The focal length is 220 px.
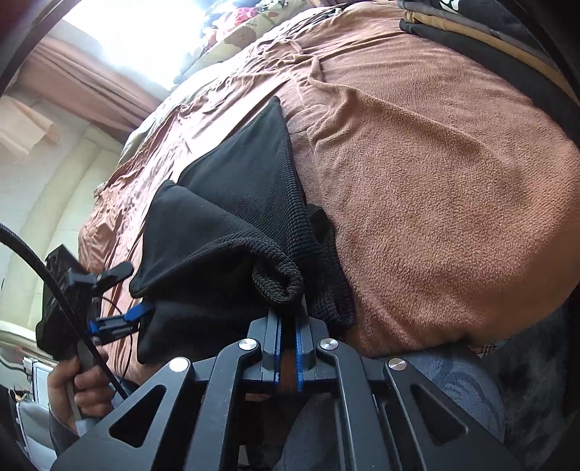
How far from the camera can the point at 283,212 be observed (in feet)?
0.47

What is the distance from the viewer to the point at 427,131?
0.12m

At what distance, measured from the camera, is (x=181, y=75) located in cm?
116.8

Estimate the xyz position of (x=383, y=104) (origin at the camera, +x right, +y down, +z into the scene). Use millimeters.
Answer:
(82, -122, 155)

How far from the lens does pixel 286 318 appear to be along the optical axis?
0.11 meters

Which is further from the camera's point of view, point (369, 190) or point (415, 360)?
point (369, 190)

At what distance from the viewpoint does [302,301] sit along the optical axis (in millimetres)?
109

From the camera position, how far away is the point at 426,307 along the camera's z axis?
94mm

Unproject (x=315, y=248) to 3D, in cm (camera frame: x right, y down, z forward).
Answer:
(1.5, 0.1, 12.7)

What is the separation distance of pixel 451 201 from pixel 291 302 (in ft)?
0.34

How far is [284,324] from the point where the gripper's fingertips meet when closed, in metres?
0.02

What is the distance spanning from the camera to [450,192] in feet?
0.34

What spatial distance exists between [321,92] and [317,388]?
28.5cm

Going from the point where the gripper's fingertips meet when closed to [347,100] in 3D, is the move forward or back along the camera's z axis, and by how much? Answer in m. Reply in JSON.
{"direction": "forward", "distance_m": 0.048}

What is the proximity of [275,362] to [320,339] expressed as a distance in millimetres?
22

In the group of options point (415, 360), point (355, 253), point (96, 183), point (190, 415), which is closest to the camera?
point (190, 415)

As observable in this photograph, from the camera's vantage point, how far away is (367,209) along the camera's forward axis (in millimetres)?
138

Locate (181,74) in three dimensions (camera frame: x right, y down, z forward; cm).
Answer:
(-77.3, -125.2, 116.5)

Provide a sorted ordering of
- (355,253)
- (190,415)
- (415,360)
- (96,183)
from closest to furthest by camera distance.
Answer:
(190,415) → (415,360) → (355,253) → (96,183)

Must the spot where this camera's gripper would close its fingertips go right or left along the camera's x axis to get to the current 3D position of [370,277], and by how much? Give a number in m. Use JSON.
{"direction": "right", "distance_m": 0.044}

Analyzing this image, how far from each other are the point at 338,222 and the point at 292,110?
0.584 feet

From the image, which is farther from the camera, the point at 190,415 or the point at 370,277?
the point at 370,277

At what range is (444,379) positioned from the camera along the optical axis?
0.08 meters

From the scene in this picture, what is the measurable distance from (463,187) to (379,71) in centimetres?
19.5

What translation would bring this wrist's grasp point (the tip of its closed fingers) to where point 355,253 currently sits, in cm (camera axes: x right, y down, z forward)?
(3.9, -3.3, 0.1)

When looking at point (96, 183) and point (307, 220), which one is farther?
point (96, 183)

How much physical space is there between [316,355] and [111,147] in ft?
7.18
